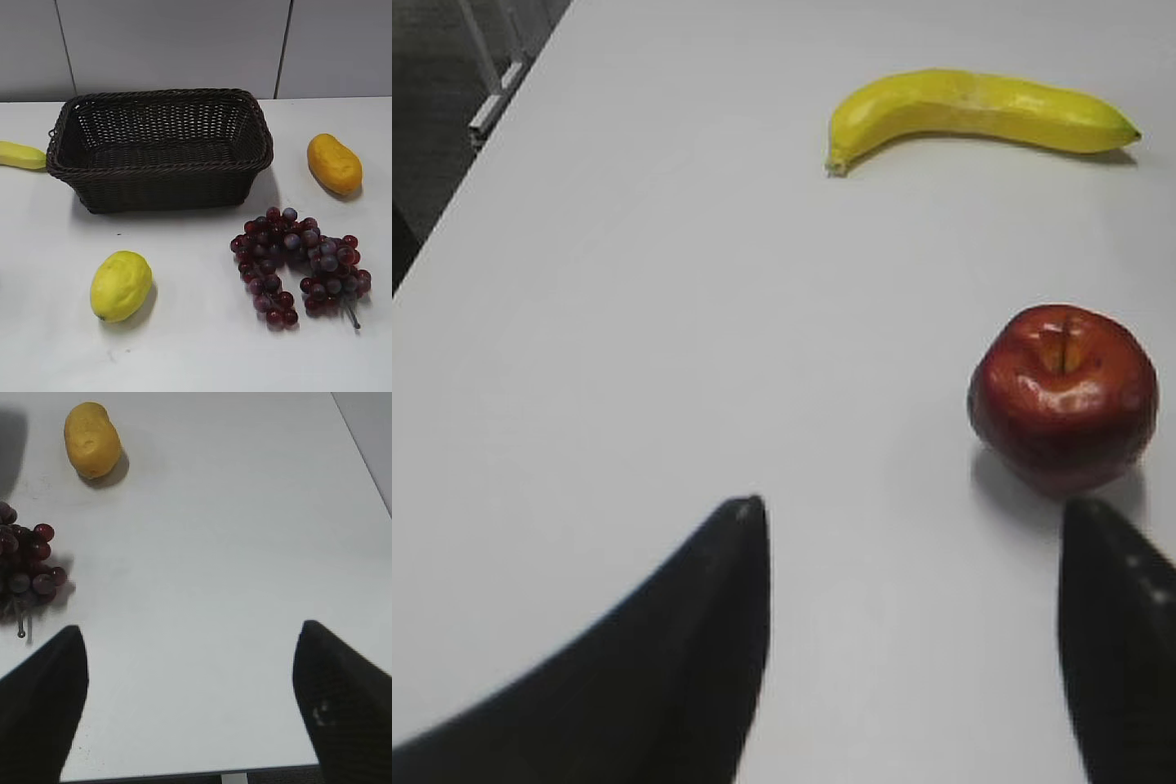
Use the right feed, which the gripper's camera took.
Question: what in-plane offset gets the end effector aligned with the banana near (973, 113) in the wrist cam view
Answer in mm. Answer in a sentence.
Answer: Aligning the claw with the banana near (973, 113) in the gripper's own frame takes 40 millimetres to the right and 5 millimetres up.

Question: How much does the wrist need to advance for the fingertips to be even with the dark red apple near (1063, 394) (mm)? Answer in a sentence.
Answer: The gripper's remaining advance to be level with the dark red apple near (1063, 394) is 193 millimetres.

Question: What is the projected distance from the fingertips to the banana near (973, 113) along the approach direction (mm)? Answer in a sentence.
Answer: To be level with the banana near (973, 113), the gripper must still advance 416 millimetres.

Question: Tell me whether the dark red apple near (1063, 394) sits left of the fingers.
Answer: No

